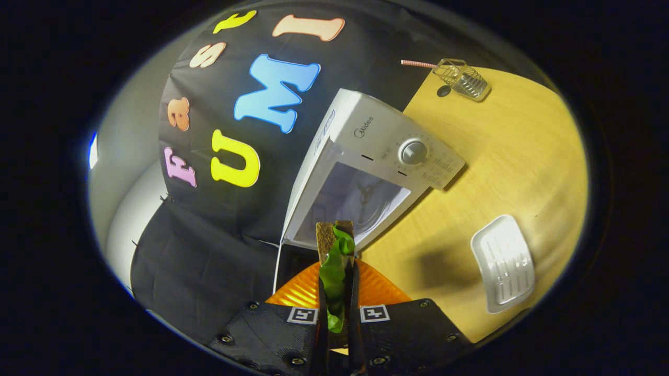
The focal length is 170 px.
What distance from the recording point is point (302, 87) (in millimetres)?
509

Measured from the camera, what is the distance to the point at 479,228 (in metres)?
0.207

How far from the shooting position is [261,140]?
0.656 m

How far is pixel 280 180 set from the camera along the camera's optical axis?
0.811 metres

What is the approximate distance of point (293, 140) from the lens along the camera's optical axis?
0.670 m

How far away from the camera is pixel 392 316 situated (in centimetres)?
5.8

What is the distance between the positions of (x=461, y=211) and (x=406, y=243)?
15.4 centimetres

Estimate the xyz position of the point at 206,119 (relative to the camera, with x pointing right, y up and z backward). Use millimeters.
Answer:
(-632, 412, -544)

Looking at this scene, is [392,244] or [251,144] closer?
[392,244]

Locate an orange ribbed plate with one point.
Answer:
(298,292)

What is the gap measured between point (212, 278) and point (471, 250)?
47.70 inches

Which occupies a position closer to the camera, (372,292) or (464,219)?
(372,292)

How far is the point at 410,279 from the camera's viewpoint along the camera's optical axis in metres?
0.293

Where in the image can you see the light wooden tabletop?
(522, 156)

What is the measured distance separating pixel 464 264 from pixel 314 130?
2.260 feet

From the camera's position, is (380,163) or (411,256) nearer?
(380,163)

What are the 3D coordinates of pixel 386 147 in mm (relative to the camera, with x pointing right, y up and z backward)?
(64, 76, -221)

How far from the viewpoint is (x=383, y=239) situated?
0.435 metres

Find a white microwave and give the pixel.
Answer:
[366,162]

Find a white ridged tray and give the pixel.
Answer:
[503,263]

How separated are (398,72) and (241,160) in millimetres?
816
